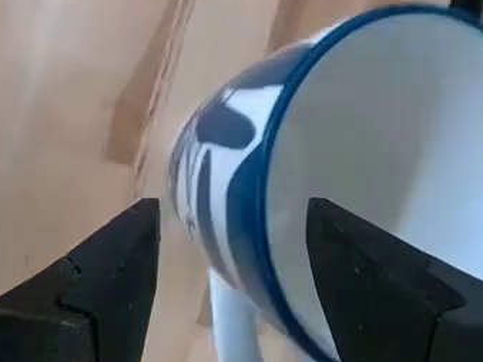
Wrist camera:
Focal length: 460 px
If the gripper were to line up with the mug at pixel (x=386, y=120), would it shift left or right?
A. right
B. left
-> A
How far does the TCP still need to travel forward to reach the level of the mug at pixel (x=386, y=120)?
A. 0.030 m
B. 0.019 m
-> B
